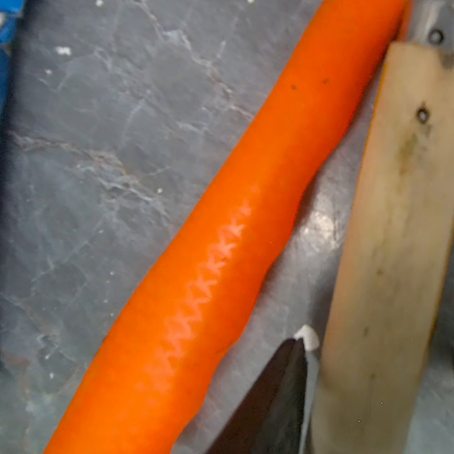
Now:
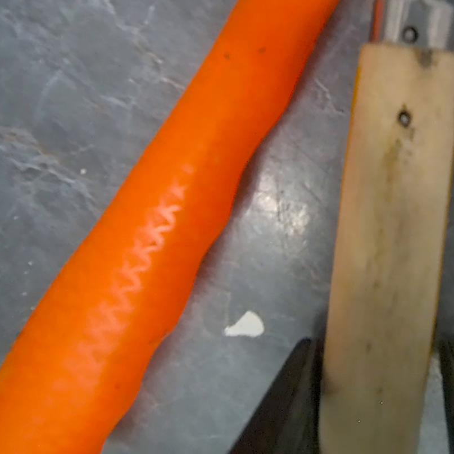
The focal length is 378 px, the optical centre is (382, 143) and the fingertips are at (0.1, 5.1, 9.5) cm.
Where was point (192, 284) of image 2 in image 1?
[255, 297]
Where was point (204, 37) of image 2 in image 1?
[269, 68]
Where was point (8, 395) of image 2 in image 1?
[95, 394]
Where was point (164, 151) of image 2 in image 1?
[234, 174]
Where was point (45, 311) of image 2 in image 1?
[129, 317]
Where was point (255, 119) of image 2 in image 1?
[317, 145]
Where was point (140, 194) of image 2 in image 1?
[213, 212]
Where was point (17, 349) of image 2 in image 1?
[103, 352]
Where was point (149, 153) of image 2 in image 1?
[221, 175]
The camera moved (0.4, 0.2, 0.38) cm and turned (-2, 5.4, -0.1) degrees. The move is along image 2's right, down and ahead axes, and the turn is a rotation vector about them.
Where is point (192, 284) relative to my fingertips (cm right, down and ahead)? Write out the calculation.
Match in image 1: (255, 297)
Lens distortion: small
With the camera's turn undone = (255, 297) rotated by (2, -5.4, 0.1) degrees = (216, 287)
Parallax in x = 216 − 192 = 24 px
Pixels from centre = 216 − 382 = -166 px
Depth = (focal length × move right − pixels from centre × move ahead) / parallax = (378 × 0.4 − (-166) × 0.38) / 24 = (151.2 − (-63.08)) / 24 = 214.28 / 24 = 8.9 cm
Right of the camera ≈ -4.5 cm
Down from the camera ≈ 3.1 cm
From the fingertips = (right, down, depth) − fingertips = (-4.5, 3.1, 8.9) − (0.1, 5.1, 9.5) = (-4.6, -2.0, -0.6) cm
Would closing now pinch that exact spot? no
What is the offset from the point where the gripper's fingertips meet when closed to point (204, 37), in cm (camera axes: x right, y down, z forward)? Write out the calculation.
Match in image 1: (269, 68)
Lens distortion: small
With the camera's turn undone = (269, 68) rotated by (2, -5.4, 0.1) degrees = (228, 51)
Parallax in x = 228 − 204 = 24 px
Pixels from centre = 228 − 382 = -154 px
Depth = (focal length × move right − pixels from centre × move ahead) / parallax = (378 × 0.4 − (-154) × 0.38) / 24 = (151.2 − (-58.52)) / 24 = 209.72 / 24 = 8.7 cm
Right of the camera ≈ -4.1 cm
Down from the camera ≈ -2.3 cm
From the fingertips = (right, down, depth) − fingertips = (-4.1, -2.3, 8.7) − (0.1, 5.1, 9.5) = (-4.2, -7.4, -0.8) cm
Would closing now pinch that exact spot? no
